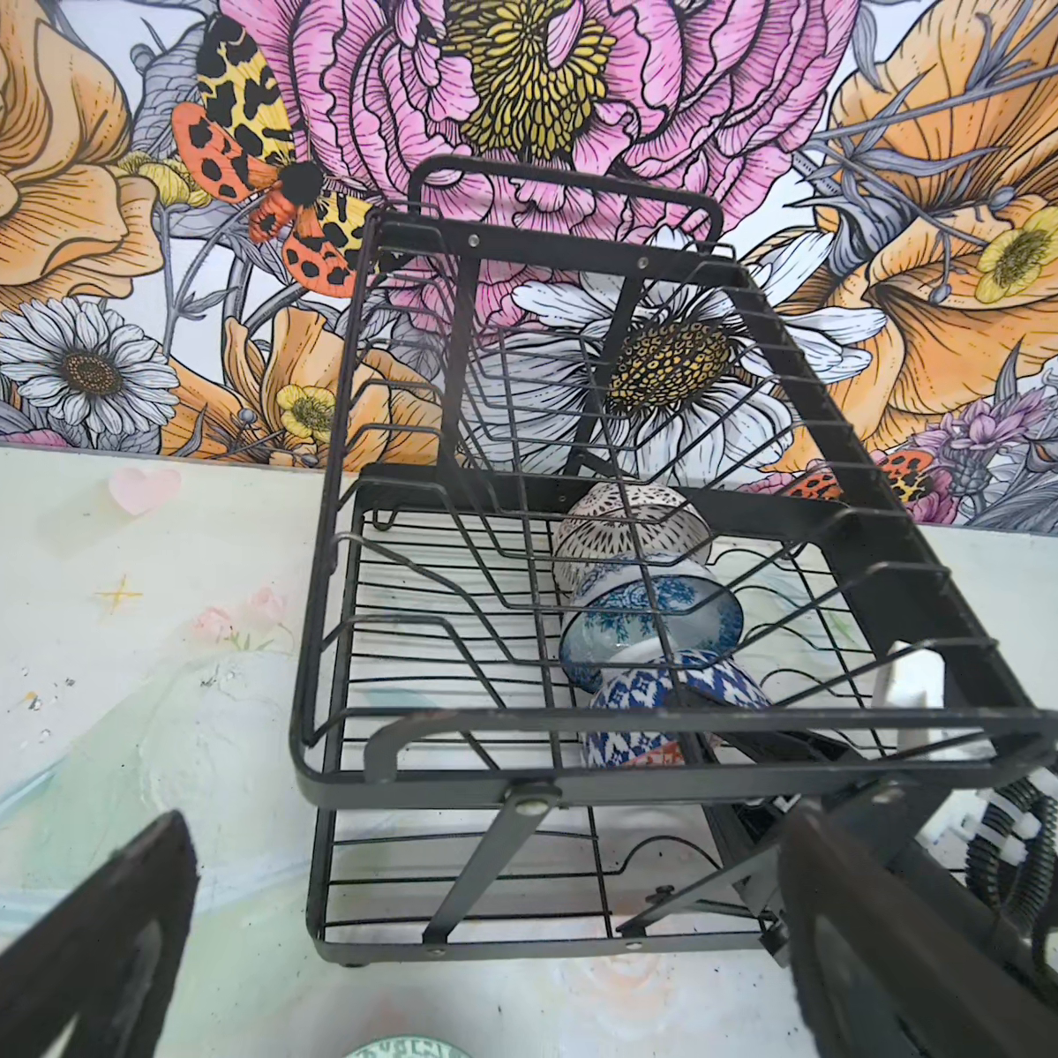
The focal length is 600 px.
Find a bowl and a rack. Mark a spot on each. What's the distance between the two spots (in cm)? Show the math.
Bowl: pixel (596, 531), depth ≈ 39.3 cm
Rack: pixel (484, 851), depth ≈ 17.1 cm
Gap in the image plane ≈ 10.6 cm
Depth gap = 39.3 - 17.1 = 22.2 cm
Straight-line distance = sqrt(gap in the image plane^2 + depth gap^2) = sqrt(10.6^2 + 22.2^2) = 24.6 cm
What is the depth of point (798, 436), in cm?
54.1
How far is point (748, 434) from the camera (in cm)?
53.5
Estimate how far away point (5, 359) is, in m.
0.452
